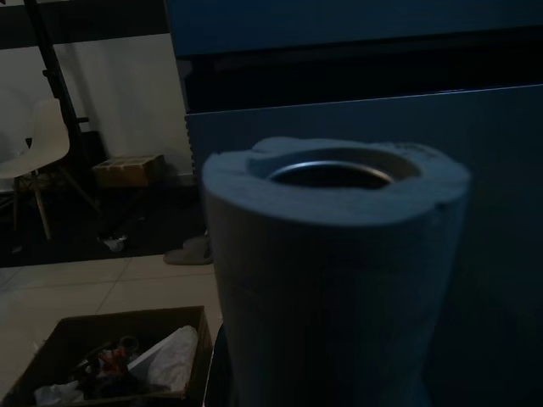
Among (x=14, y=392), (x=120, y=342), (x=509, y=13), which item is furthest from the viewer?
(x=120, y=342)

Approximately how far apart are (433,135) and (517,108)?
0.072 metres

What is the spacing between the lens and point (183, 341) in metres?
0.937

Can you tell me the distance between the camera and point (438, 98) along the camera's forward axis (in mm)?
290

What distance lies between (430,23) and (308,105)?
0.366 feet

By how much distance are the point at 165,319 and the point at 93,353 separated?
0.760 ft

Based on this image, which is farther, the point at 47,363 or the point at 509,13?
the point at 47,363

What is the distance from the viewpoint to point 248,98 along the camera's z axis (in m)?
0.298

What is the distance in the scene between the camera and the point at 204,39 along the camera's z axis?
0.897 ft

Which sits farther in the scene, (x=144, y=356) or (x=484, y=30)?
(x=144, y=356)

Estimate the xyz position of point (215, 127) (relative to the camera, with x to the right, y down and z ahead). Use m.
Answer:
(-0.047, -0.061, 0.297)

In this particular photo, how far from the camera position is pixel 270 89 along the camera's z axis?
296mm

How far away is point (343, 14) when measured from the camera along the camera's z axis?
0.263 m

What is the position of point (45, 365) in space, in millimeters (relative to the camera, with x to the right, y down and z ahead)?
(-601, 446, 922)

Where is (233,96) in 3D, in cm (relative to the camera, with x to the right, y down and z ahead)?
(-3.2, -8.8, 29.6)

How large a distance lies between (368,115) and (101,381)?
0.944 metres

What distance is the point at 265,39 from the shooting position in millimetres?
272

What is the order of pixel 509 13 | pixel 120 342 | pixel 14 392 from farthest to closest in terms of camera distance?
pixel 120 342, pixel 14 392, pixel 509 13

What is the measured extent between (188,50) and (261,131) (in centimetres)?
8.7

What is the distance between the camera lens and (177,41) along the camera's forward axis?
0.274 metres

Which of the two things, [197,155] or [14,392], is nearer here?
[197,155]

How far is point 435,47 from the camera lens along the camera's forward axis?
0.280 meters

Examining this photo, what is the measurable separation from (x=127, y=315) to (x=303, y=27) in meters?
1.006
